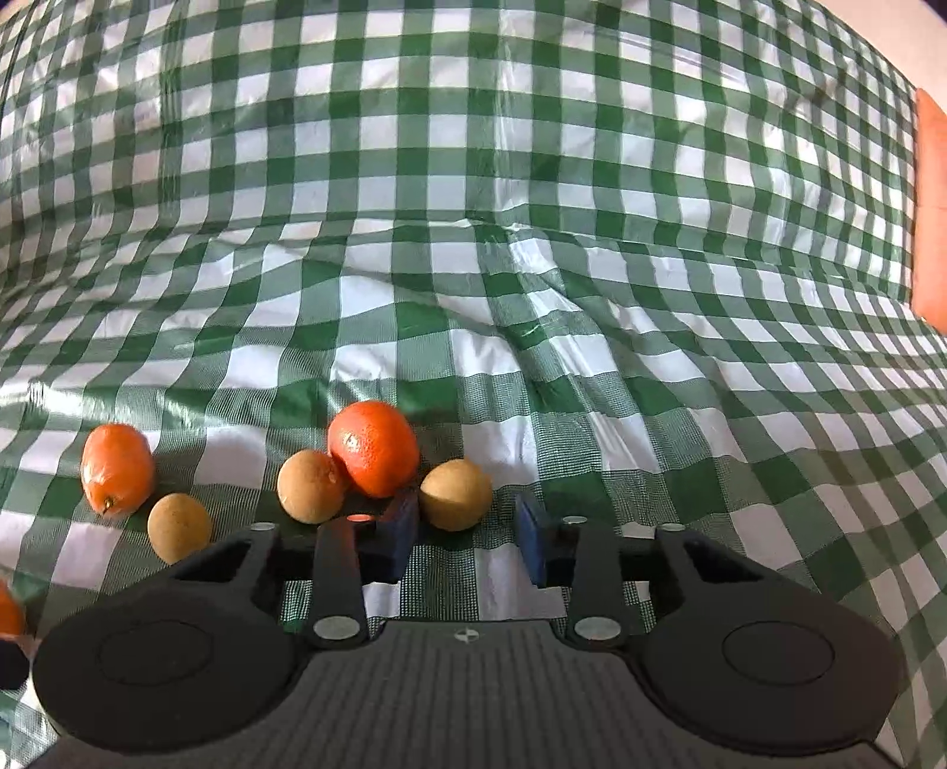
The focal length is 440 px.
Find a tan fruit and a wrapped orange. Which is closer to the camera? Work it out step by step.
Tan fruit: pixel (456, 494), depth ≈ 14.9 cm
Wrapped orange: pixel (117, 468), depth ≈ 12.8 cm
Comparison: 12.8 < 14.9
Answer: wrapped orange
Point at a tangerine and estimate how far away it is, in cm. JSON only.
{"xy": [374, 447], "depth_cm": 15.0}
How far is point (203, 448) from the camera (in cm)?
16.8
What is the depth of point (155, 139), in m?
0.298
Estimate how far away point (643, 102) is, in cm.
33.2
